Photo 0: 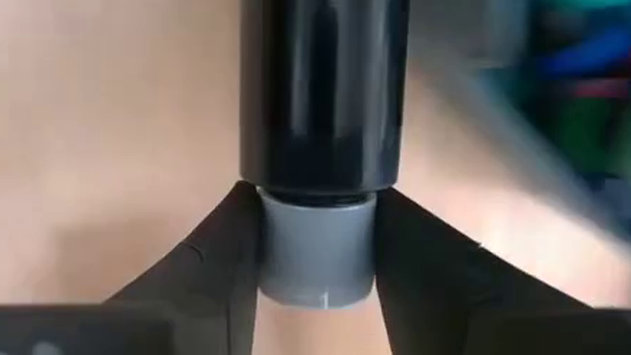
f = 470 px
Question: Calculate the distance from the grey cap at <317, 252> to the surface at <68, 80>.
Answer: 0.097 meters

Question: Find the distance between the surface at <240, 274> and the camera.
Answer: 0.071 meters

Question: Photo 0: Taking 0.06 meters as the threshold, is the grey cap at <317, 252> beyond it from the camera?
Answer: yes

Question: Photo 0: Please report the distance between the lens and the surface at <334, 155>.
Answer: 0.085 meters

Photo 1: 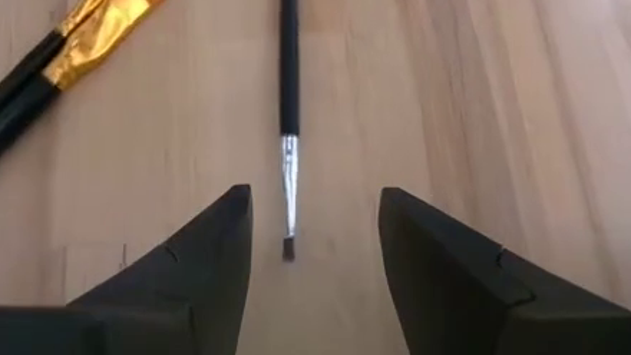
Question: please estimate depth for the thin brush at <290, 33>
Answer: 0.149 meters

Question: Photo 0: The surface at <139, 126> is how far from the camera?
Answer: 0.147 meters

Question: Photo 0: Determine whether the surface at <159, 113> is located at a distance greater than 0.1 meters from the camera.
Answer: yes

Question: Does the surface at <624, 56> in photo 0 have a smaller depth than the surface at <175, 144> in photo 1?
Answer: no

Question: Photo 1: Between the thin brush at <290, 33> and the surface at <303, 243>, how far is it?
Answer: 0.068 meters

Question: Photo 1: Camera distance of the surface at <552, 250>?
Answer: 0.143 meters

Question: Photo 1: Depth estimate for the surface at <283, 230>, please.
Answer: 0.135 meters

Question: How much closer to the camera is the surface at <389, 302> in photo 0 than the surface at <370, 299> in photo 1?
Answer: 0.041 meters

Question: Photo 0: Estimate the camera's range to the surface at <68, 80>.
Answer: 0.133 meters

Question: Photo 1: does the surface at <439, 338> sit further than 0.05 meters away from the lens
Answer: yes

